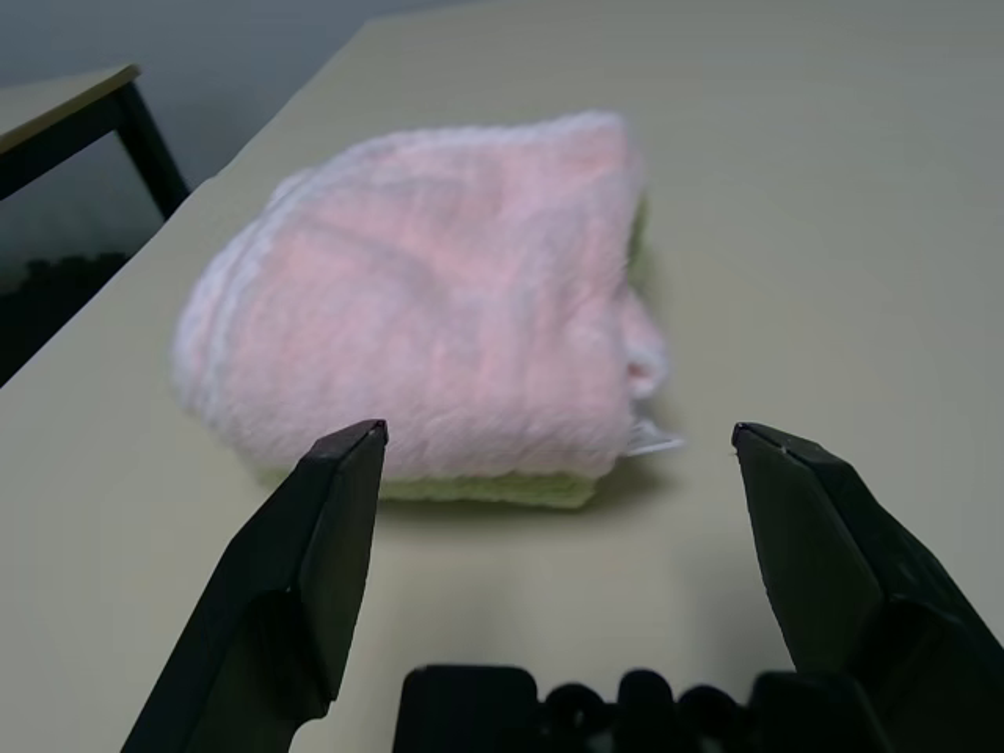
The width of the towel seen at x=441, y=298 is 0.146 m.
